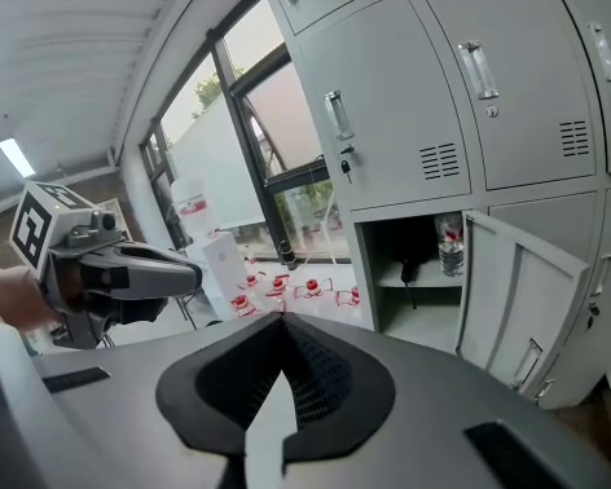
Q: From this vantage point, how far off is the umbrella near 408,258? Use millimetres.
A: 578 mm.
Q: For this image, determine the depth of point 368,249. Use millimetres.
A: Estimated at 548 mm.
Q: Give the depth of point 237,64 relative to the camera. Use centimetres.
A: Somewhere near 113 cm.
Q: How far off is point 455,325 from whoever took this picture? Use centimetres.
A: Estimated at 57 cm.
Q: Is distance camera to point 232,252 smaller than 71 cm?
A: no
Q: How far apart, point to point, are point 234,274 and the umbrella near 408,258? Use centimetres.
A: Best guess: 118 cm.
